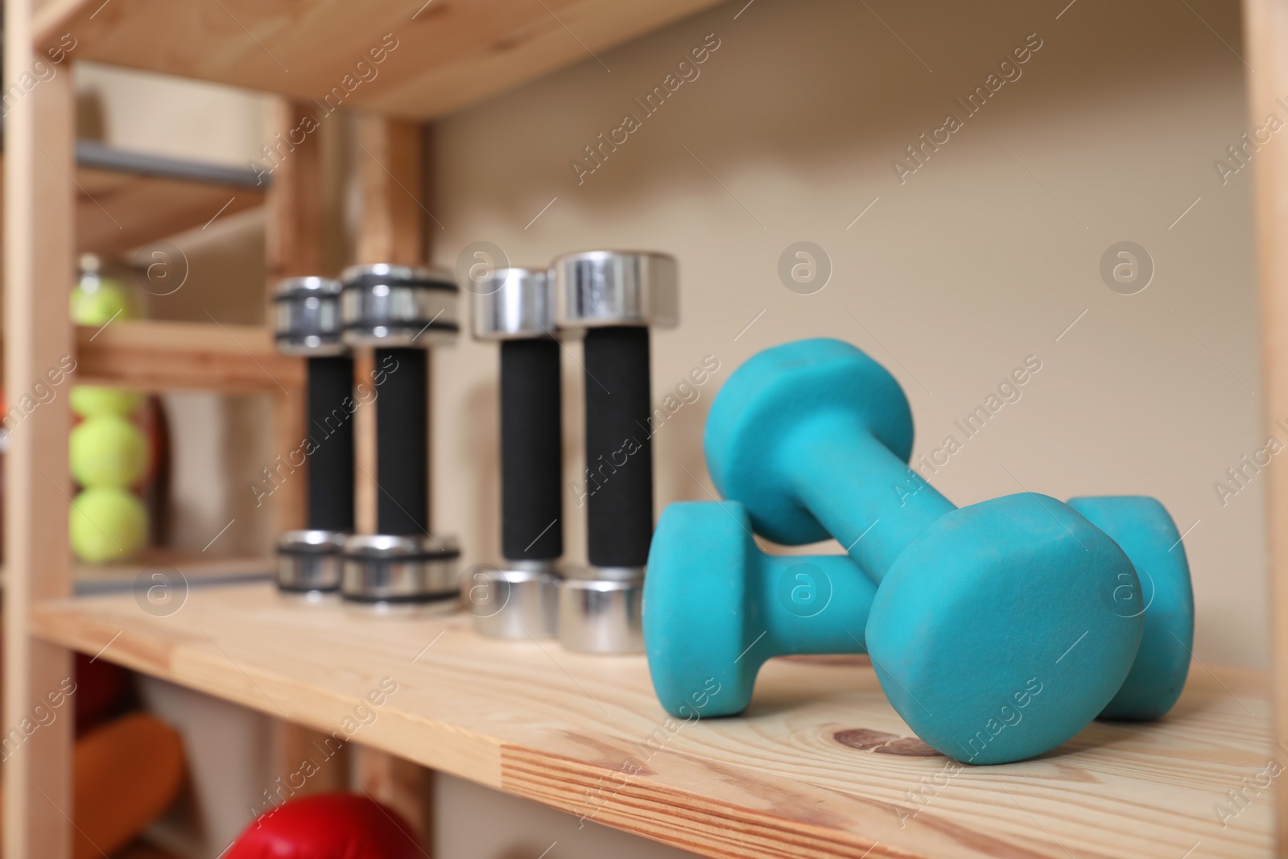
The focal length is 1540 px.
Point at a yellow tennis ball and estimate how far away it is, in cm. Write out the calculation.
Position in the image: (109, 452)
Opposite edges: (71, 450), (147, 455)
Span in pixels = sqrt((147 - 71)^2 + (455 - 450)^2) = 76 px
True span: about 5.8 cm
Distance = focal length * true span / span in pixels = 1540 * 5.8 / 76 = 117.5 cm
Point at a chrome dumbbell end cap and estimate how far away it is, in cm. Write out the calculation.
Position in the image: (617, 289)
Opposite edges: (557, 287), (678, 290)
Span in pixels = sqrt((678 - 557)^2 + (290 - 287)^2) = 121 px
True span: about 5.6 cm
Distance = focal length * true span / span in pixels = 1540 * 5.6 / 121 = 71.3 cm
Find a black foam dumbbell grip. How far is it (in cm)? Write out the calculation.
Position in the image: (617, 447)
Opposite edges: (617, 328), (620, 566)
Span in pixels = sqrt((620 - 617)^2 + (566 - 328)^2) = 238 px
True span: about 11.2 cm
Distance = focal length * true span / span in pixels = 1540 * 11.2 / 238 = 72.5 cm
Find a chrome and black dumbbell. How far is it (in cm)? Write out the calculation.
Position in the image: (612, 437)
Opposite edges: (608, 650), (620, 251)
Span in pixels = sqrt((620 - 608)^2 + (650 - 251)^2) = 399 px
True span: about 18.6 cm
Distance = focal length * true span / span in pixels = 1540 * 18.6 / 399 = 71.8 cm
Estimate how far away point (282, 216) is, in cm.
104.8
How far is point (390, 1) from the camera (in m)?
0.774
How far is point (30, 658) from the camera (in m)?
0.877
